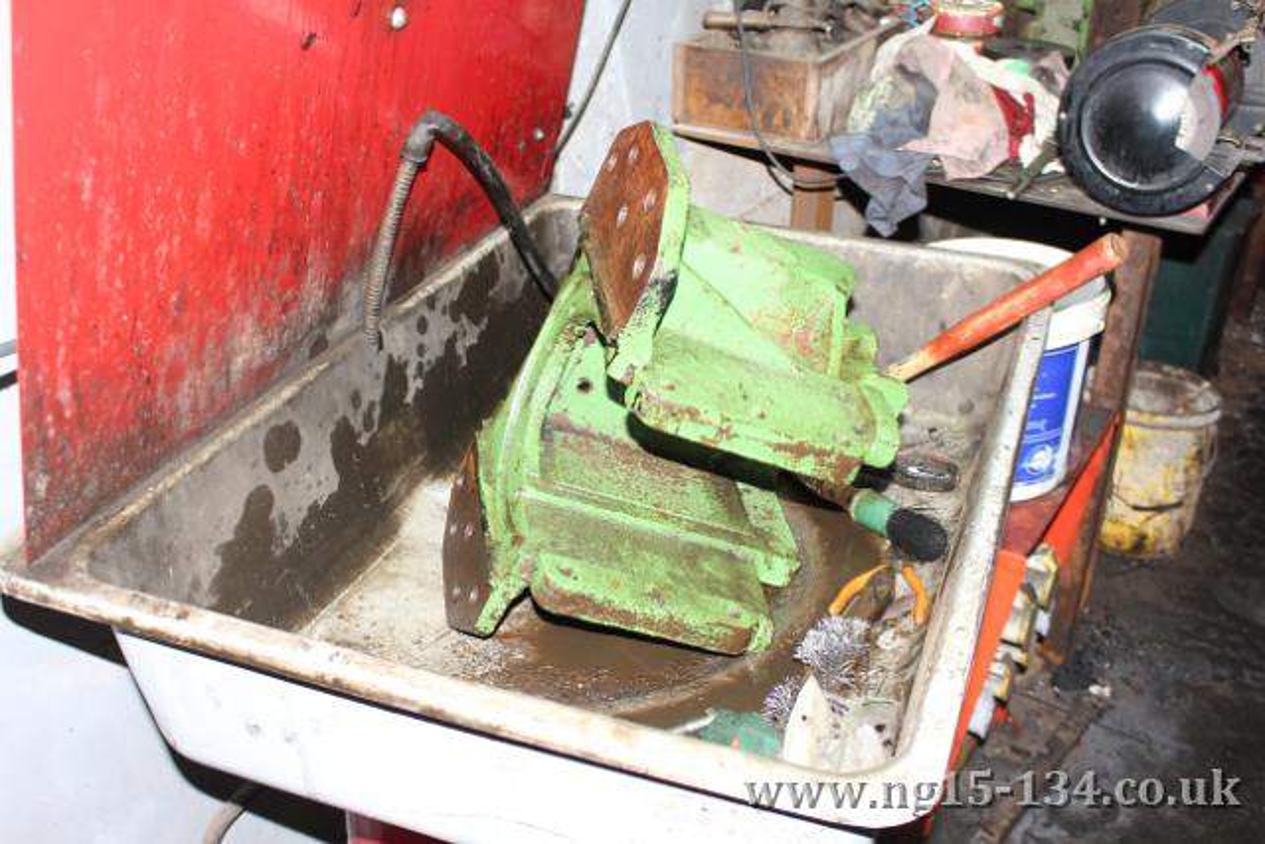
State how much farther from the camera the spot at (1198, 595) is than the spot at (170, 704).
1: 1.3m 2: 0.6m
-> 1
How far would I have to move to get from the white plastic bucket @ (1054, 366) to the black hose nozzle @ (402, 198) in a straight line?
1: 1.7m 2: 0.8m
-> 2
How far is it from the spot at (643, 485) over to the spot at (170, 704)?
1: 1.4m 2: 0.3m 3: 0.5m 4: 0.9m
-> 3
